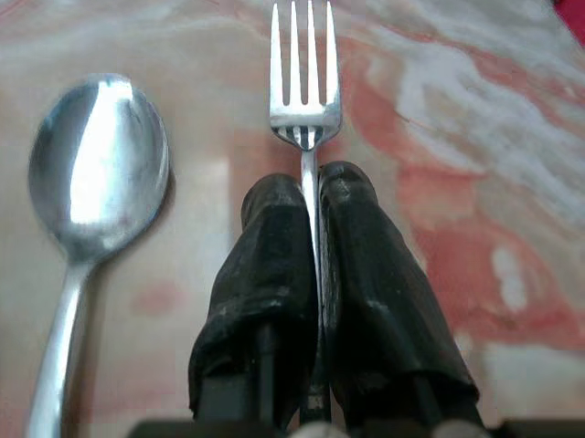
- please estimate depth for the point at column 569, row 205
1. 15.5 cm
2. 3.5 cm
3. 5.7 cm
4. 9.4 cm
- 1. 15.5 cm
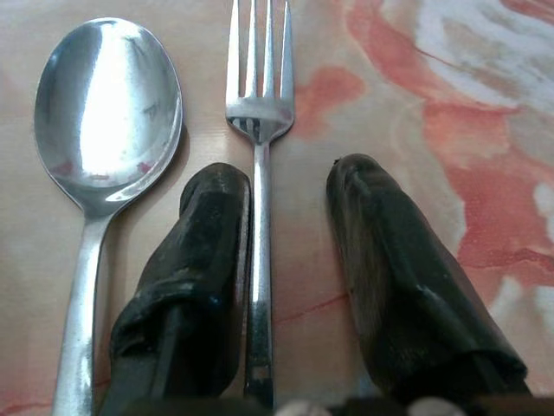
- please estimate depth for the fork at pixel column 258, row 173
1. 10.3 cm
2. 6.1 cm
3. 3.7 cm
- 1. 10.3 cm
